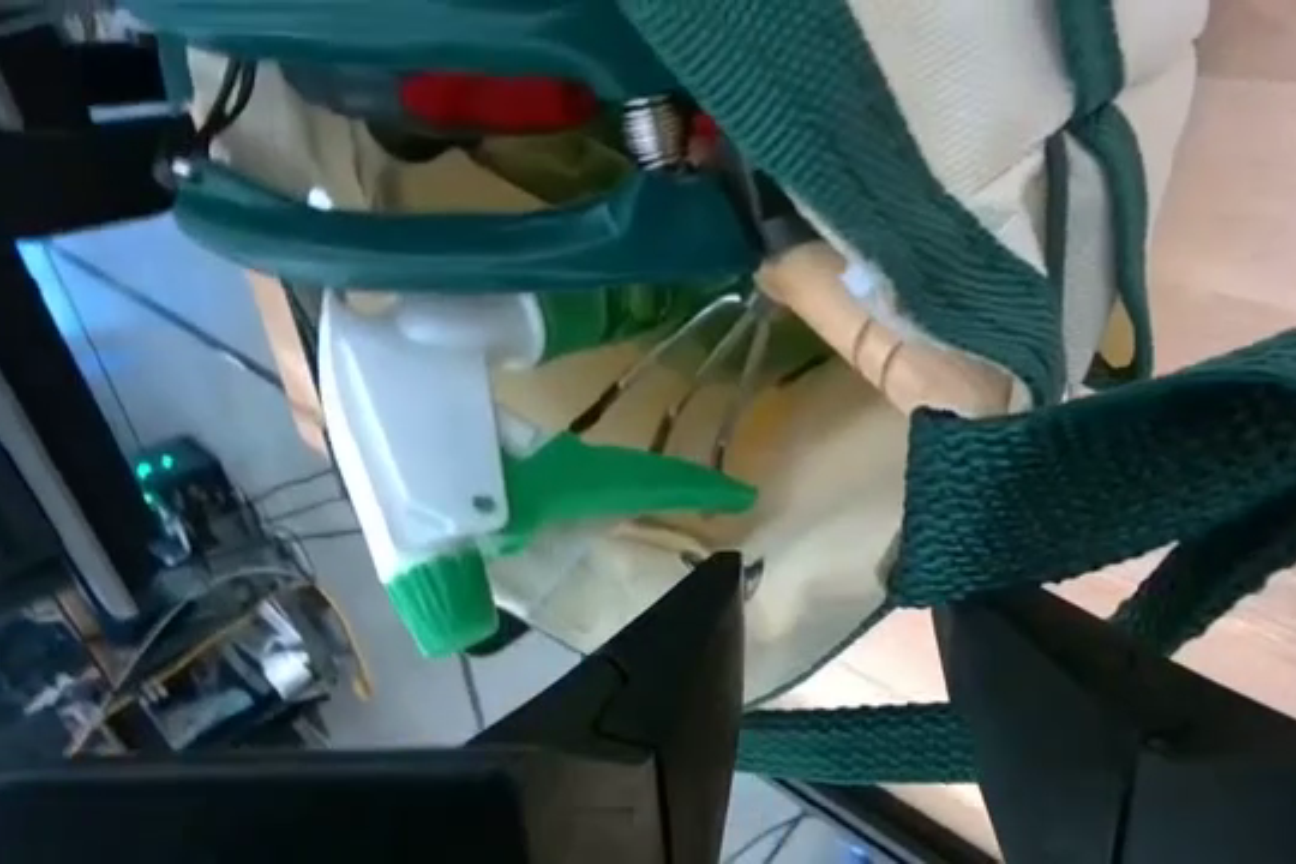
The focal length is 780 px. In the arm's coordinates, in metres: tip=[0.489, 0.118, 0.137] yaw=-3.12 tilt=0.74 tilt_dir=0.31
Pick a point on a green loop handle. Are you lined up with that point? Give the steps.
Green loop handle: at (1165, 457)
Spot straight below the gripper: (1148, 308)
Gap right in the image ≈ 0.035 m
Gap up in the image ≈ 0.029 m, after correcting for the viewing angle (in raw pixels, the point is below the landing spot)
Image right, in the arm's axes = (cos(yaw), sin(yaw)) = (cos(-3.12), sin(-3.12)) = (-1.000, -0.022)
Image up, in the arm's axes = (-sin(yaw), cos(yaw)) = (0.022, -1.000)
Move = gap right · image right + gap up · image up = 0.035 · (-1.000, -0.022) + 0.029 · (0.022, -1.000) = (-0.034, -0.030) m
Target = tip + move = (0.489, 0.118) + (-0.034, -0.030) = (0.455, 0.088) m
Length of the move = √((-0.034)² + (-0.030)²) = 0.045 m
Lined up (within 0.02 m)? 0.045 ≥ 0.02, so no
